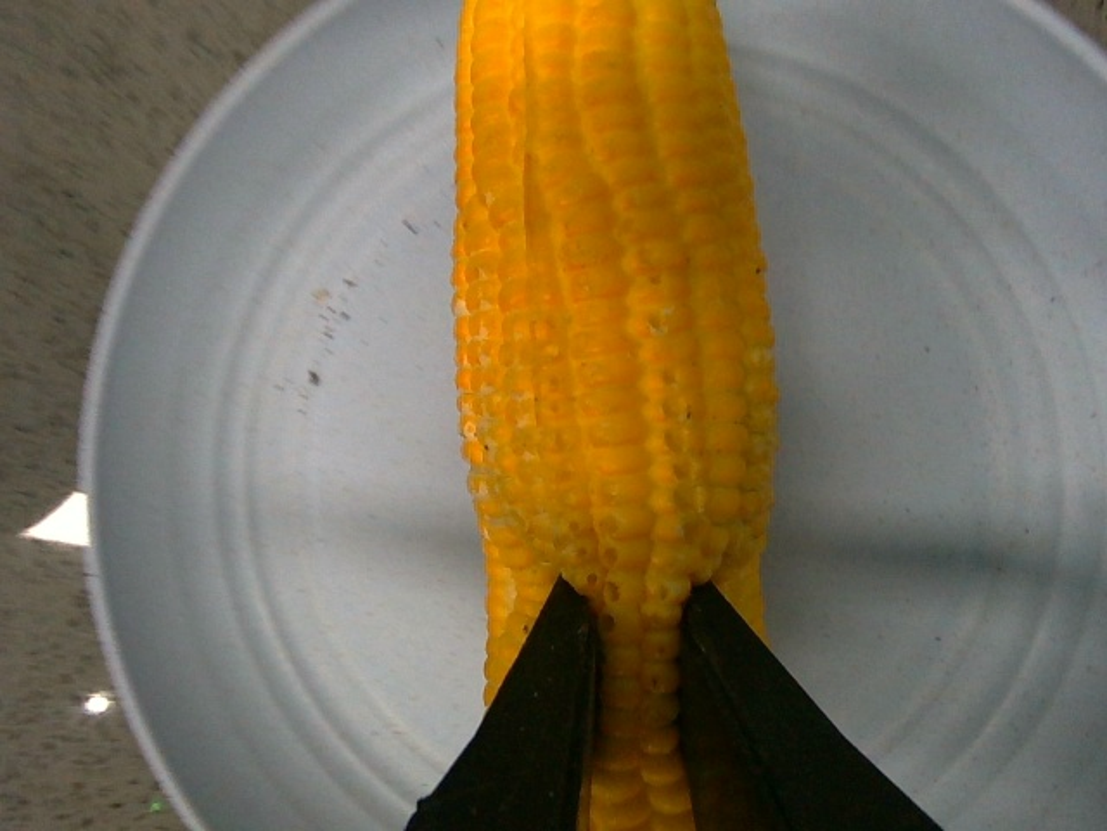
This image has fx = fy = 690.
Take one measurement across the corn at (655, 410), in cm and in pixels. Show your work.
Actual size ≈ 4.5 cm
Opposite edges: (460, 419), (773, 406)
Size in the image = √((773 − 460)² + (419 − 406)²) = 313 px
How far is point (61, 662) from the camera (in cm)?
17.6
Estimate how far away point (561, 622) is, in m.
0.086
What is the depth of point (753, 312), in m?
0.096
